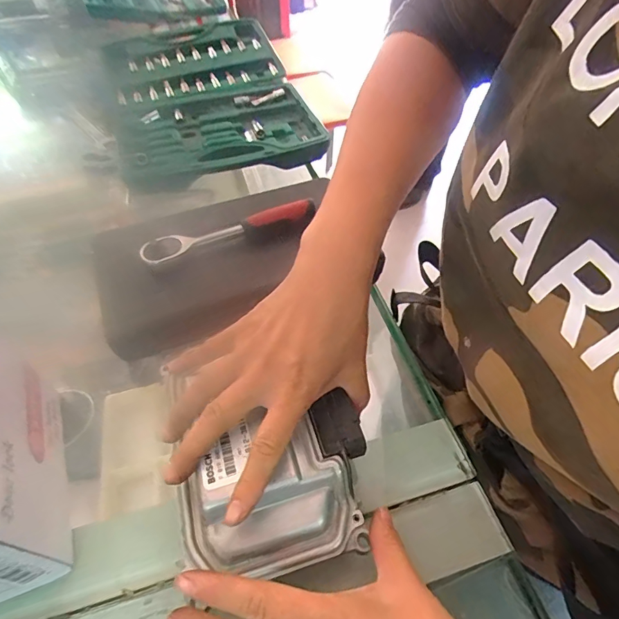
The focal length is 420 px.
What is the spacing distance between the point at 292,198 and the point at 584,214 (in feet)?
0.991

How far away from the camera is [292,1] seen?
89.77 inches

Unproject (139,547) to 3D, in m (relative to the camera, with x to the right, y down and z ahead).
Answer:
(-0.106, 0.149, 0.266)

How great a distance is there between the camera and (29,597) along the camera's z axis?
246 millimetres

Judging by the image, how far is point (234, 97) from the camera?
0.560 m

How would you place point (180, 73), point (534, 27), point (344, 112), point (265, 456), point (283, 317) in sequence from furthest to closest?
point (344, 112)
point (180, 73)
point (283, 317)
point (265, 456)
point (534, 27)

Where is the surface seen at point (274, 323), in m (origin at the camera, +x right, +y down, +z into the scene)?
(-0.021, 0.009, 0.260)

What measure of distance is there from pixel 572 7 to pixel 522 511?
0.270m

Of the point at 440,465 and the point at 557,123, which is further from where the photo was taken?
the point at 440,465

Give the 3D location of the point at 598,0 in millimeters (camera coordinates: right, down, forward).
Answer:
(108, -116, 159)

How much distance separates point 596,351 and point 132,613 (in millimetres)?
275

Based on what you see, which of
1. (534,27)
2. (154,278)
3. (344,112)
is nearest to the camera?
(534,27)

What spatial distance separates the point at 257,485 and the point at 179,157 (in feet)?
1.220

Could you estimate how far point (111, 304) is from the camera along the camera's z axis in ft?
1.169

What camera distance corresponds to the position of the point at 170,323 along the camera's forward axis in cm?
38.3

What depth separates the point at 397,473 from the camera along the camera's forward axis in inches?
11.57

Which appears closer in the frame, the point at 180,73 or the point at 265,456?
the point at 265,456

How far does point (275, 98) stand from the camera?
1.868ft

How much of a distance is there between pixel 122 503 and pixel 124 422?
0.255ft

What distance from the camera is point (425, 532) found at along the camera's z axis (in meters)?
0.272

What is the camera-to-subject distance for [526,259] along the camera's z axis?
6.94 inches

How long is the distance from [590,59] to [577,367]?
11.2cm

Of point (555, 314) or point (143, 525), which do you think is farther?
point (143, 525)
